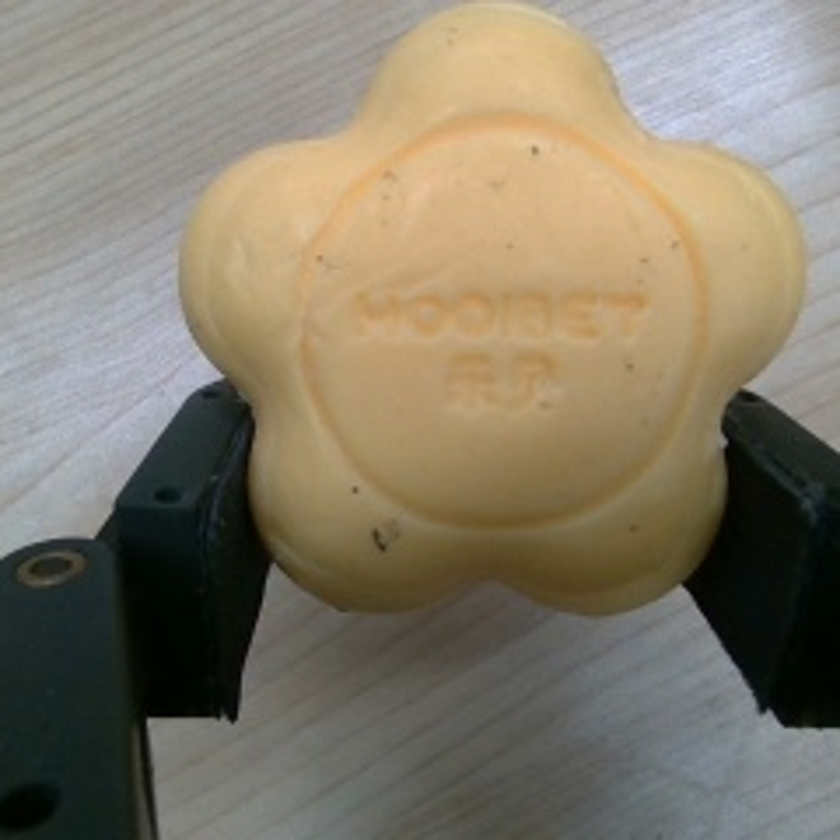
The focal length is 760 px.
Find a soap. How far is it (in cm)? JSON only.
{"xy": [491, 278], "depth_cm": 6.3}
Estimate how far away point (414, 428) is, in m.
0.066
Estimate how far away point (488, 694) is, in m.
0.130
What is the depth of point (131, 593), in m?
0.070
